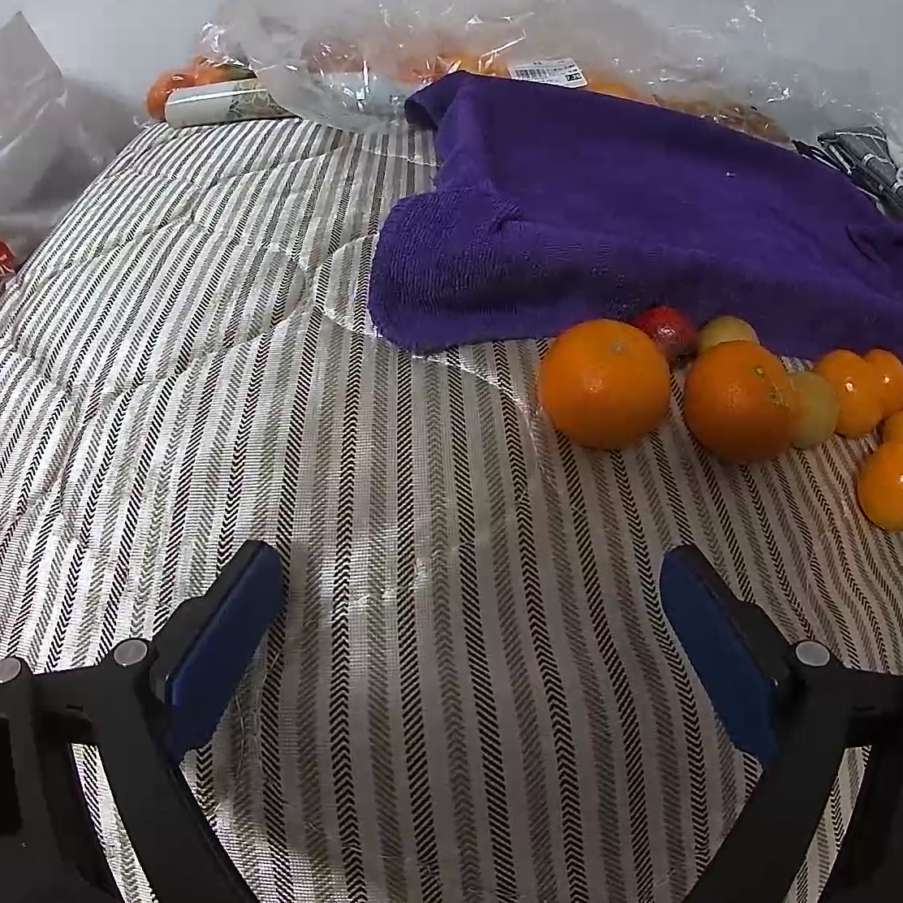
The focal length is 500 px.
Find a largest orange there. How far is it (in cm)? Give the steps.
Pixel: (605, 385)
Endpoints: (604, 319), (604, 449)
Span in the image = 449 - 319 = 130 px
Physical span ~ 3.7 cm
Distance = focal length * physical span / span in the image = 500 * 3.7 / 130 = 14.2 cm
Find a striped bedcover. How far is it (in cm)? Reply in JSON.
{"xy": [170, 368], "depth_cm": 14.8}
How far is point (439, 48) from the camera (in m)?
0.289
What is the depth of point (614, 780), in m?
0.087
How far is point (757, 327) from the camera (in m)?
0.176
